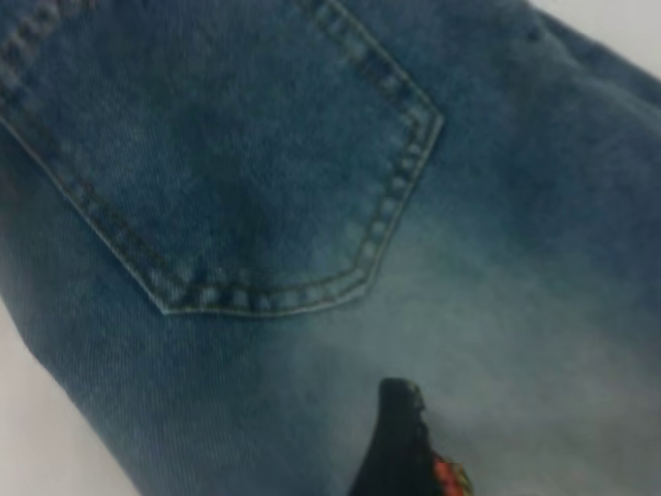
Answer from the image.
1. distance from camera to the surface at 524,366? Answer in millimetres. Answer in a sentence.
From where the picture was taken, the surface at 524,366 is about 166 mm away.
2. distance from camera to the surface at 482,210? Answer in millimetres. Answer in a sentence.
From where the picture was taken, the surface at 482,210 is about 183 mm away.
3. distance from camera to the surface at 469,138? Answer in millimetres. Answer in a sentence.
From where the picture was taken, the surface at 469,138 is about 191 mm away.
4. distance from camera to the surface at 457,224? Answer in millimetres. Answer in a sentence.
From where the picture was taken, the surface at 457,224 is about 181 mm away.
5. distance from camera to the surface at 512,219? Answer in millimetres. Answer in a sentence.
From where the picture was taken, the surface at 512,219 is about 181 mm away.
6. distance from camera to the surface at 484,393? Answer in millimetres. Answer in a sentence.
From where the picture was taken, the surface at 484,393 is about 164 mm away.
